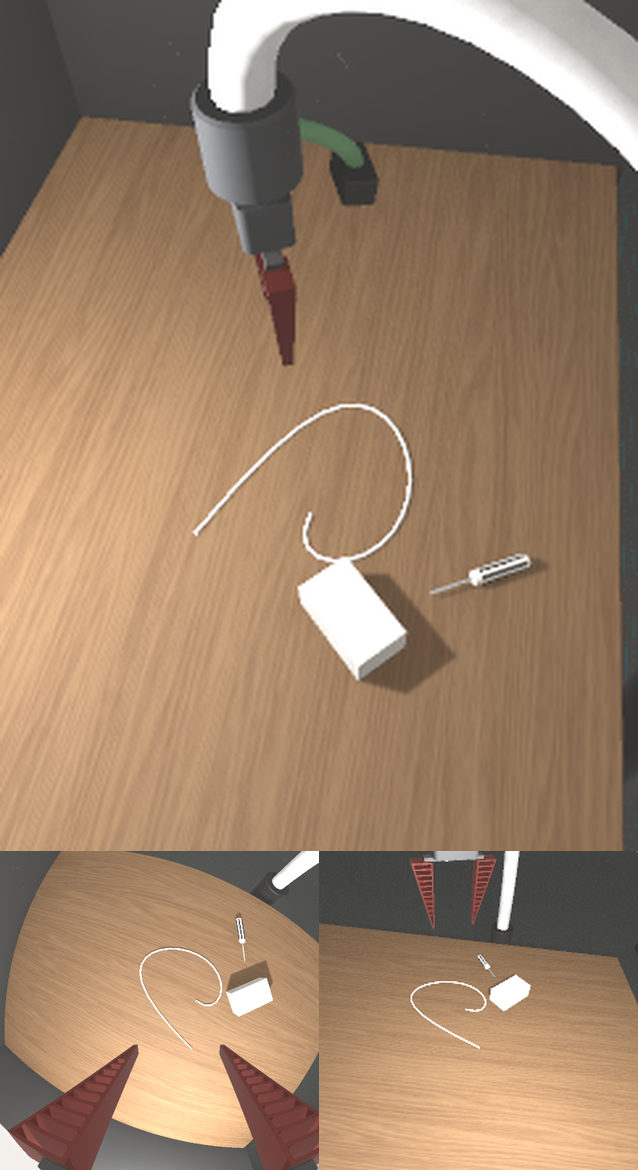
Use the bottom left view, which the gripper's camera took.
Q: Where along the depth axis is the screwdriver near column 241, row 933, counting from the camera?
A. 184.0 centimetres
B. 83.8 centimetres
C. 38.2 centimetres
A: C.
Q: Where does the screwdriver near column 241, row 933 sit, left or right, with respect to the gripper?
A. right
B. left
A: A.
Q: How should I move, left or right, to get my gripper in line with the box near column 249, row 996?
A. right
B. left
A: A.
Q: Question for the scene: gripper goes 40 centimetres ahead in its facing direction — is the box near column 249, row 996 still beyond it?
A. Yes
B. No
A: B.
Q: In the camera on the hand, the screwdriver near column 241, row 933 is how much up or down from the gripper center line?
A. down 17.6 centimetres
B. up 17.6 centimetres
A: B.
